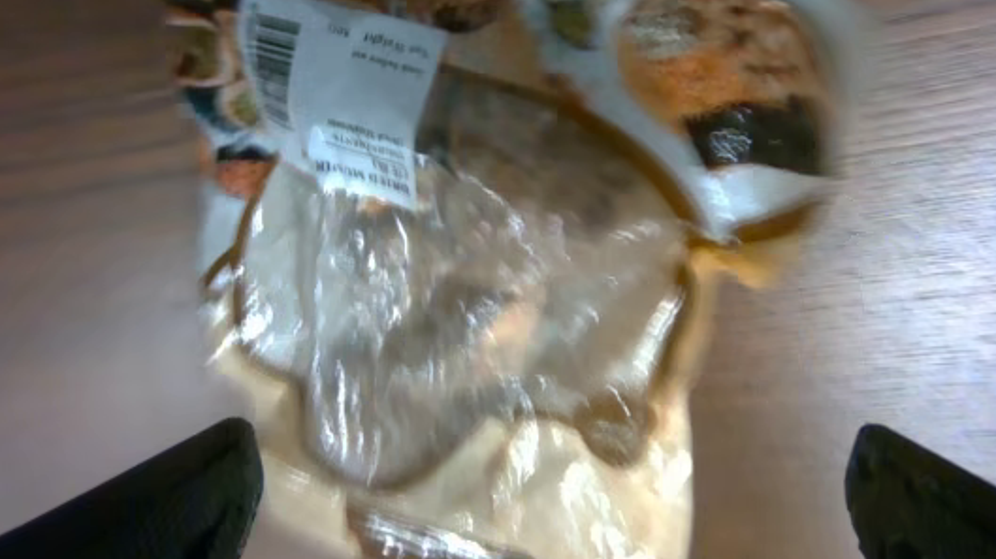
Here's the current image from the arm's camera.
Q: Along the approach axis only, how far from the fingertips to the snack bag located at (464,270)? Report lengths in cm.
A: 4.9 centimetres
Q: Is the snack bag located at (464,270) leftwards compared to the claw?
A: yep
